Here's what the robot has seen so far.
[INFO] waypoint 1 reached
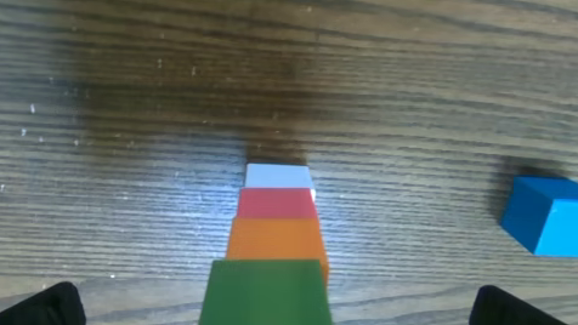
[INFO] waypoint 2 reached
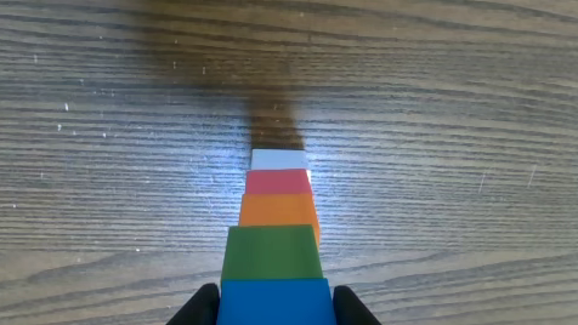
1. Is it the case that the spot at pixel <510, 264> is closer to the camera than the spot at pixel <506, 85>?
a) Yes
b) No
b
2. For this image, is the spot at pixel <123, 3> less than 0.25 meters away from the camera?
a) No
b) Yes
b
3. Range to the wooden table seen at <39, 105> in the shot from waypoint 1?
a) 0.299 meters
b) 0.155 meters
b
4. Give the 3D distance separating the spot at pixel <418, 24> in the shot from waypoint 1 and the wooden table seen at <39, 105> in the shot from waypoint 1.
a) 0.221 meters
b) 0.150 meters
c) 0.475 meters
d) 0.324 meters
b
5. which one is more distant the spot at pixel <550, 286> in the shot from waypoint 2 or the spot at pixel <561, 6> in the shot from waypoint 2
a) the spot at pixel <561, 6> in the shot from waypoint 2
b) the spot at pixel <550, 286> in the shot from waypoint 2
b
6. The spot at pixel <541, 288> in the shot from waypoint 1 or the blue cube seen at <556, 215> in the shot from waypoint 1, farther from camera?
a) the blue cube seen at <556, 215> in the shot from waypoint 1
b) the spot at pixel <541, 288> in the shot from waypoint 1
b
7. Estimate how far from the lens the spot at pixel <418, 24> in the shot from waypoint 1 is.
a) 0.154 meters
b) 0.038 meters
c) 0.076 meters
a
